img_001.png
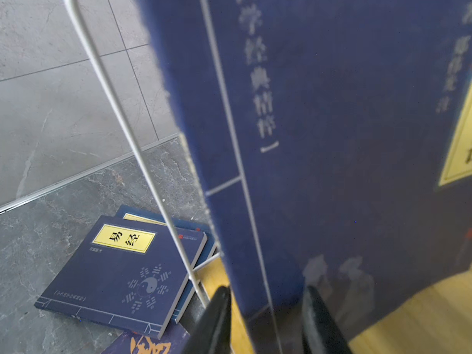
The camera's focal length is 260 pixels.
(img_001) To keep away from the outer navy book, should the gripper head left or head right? left
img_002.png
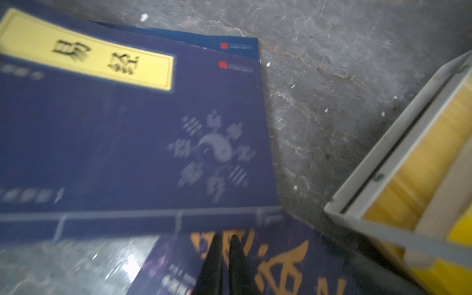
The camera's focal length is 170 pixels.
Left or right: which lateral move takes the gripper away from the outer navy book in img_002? right
